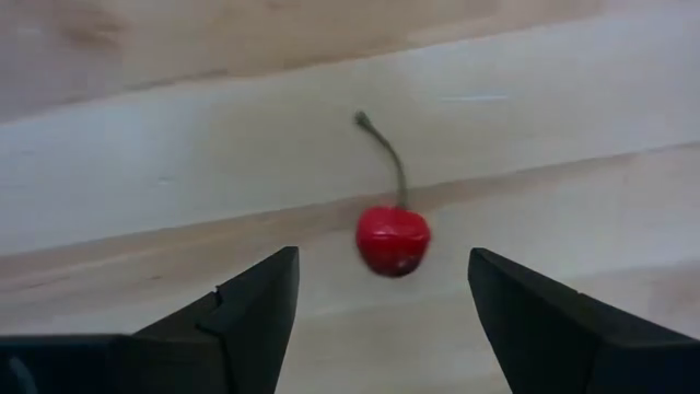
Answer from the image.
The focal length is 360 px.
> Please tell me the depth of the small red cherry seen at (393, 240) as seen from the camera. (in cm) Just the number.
12.0
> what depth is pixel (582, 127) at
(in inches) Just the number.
4.6
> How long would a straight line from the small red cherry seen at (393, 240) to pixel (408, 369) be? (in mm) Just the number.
75
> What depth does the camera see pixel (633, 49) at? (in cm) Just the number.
10.6
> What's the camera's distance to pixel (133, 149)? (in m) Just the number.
0.119
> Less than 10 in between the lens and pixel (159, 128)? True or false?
true
